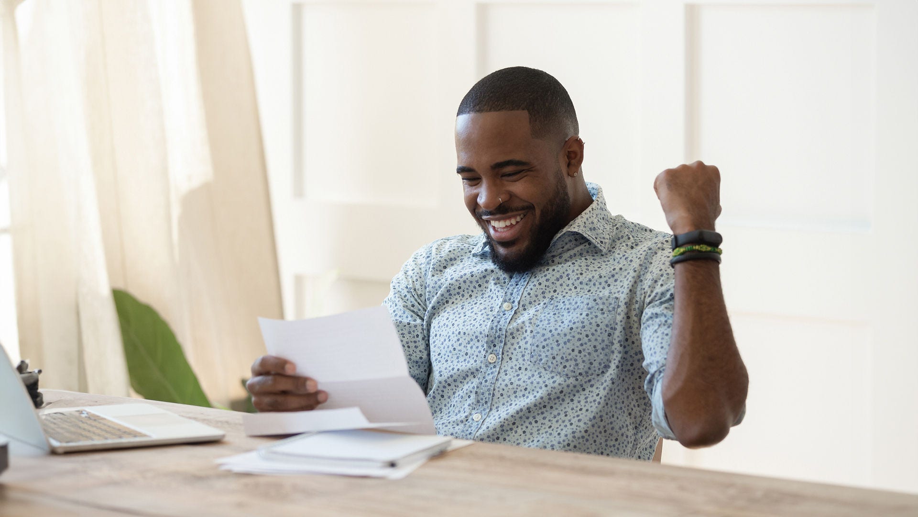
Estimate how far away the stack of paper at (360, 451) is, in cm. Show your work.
Edges: (218, 462), (471, 441)
Real size: about 32.1 cm
Size in the image = sqrt((471 - 218)^2 + (462 - 441)^2) = 254 px
Focal length: about 2380 px
Distance = focal length * real size / size in the image = 2380 * 32.1 / 254 = 300.8 cm
